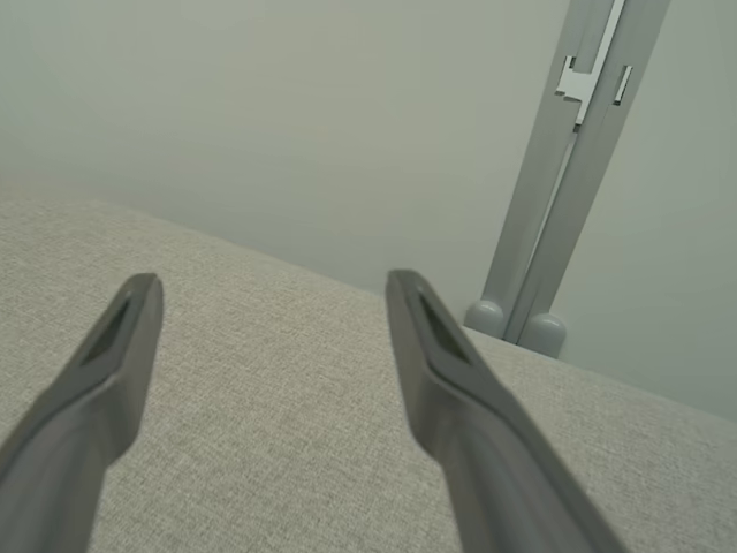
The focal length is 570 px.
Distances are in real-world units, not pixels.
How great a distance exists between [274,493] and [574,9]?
454 mm

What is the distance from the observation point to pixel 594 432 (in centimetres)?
28.0

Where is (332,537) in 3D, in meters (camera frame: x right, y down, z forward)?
(-0.012, 0.086, 0.193)

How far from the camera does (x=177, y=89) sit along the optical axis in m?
0.61

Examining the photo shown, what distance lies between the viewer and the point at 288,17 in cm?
54.6

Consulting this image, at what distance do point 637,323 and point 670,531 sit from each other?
37.9cm

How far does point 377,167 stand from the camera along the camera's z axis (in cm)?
58.7

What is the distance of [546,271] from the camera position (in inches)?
23.28

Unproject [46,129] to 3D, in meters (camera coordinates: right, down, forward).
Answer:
(-0.435, -0.200, 0.698)

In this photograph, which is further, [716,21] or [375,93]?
[375,93]

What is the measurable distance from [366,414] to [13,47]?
71.3 cm

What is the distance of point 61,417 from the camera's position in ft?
0.23

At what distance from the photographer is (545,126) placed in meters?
0.53

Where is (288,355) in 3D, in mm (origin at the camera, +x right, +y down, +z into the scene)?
(-38, 38, 273)

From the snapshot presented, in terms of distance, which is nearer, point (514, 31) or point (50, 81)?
point (514, 31)

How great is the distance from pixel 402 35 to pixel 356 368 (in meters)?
0.37

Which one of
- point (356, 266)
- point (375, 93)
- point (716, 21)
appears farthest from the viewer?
point (356, 266)

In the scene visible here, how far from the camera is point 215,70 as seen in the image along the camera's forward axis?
591 millimetres

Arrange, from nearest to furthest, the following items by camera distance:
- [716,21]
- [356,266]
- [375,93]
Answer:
[716,21], [375,93], [356,266]

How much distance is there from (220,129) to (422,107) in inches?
8.93

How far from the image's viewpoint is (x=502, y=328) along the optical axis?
24.63 inches

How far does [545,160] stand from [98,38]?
51.2 centimetres
